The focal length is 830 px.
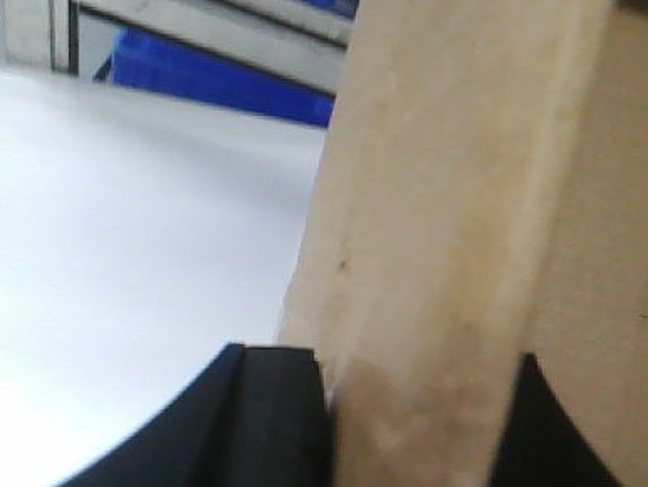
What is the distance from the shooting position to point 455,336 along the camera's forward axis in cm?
7.5

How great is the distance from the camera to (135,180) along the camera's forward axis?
70.4cm

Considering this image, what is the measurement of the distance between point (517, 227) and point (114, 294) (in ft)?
1.944

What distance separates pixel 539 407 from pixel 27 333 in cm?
55.3

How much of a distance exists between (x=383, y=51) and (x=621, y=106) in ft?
0.766

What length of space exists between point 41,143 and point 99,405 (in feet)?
0.798

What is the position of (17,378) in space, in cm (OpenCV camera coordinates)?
(-20.5, 9.1, 57.4)

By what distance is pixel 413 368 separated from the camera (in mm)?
81

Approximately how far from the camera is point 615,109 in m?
0.344

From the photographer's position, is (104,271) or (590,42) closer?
(590,42)

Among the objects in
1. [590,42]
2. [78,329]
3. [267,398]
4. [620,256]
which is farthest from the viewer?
[78,329]

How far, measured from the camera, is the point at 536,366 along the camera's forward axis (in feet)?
0.341

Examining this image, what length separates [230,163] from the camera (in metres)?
0.737

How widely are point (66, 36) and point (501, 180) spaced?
0.742 metres

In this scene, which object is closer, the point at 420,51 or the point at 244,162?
the point at 420,51

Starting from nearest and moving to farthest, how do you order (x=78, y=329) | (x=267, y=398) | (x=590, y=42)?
(x=590, y=42) < (x=267, y=398) < (x=78, y=329)

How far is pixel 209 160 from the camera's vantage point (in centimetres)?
73.3

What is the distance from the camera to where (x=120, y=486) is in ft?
0.254

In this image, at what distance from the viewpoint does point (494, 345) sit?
0.072 metres

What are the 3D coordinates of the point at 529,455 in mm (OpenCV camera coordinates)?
(21, 22, 86)

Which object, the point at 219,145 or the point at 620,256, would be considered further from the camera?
the point at 219,145

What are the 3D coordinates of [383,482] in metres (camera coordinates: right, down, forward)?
(0.006, 0.023, 0.081)

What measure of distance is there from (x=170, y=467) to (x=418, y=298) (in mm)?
29
